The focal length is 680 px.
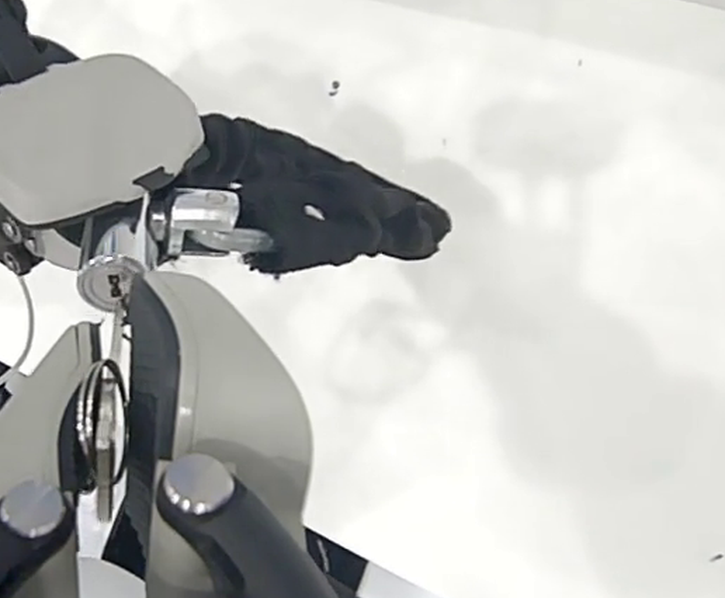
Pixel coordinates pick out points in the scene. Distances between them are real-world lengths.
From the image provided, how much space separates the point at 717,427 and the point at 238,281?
0.293 m

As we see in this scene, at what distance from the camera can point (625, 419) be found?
440 mm

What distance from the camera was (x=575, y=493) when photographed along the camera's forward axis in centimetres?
45.0

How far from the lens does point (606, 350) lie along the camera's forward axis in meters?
0.437

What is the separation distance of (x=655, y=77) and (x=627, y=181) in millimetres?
55

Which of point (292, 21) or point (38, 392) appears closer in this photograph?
point (38, 392)

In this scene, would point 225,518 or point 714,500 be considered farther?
point 714,500

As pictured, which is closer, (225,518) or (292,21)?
(225,518)

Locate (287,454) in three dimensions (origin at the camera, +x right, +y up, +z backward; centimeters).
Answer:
(-1.2, -2.5, -10.9)

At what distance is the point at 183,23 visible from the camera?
458mm

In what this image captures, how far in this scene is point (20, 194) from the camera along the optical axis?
0.161 m

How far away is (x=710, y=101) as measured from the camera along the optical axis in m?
0.411

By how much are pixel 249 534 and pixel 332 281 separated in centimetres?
38.2

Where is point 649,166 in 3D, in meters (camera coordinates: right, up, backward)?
(0.150, 0.072, -0.421)

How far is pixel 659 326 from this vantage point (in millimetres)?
430

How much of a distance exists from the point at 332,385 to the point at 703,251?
0.725ft

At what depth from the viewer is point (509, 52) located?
42.6 cm

